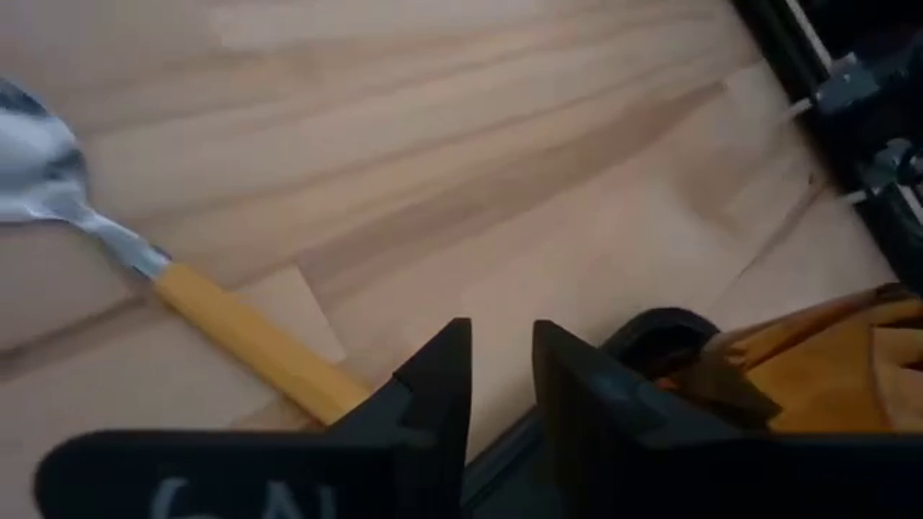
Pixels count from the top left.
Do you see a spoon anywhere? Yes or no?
Yes.
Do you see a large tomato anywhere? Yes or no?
No.
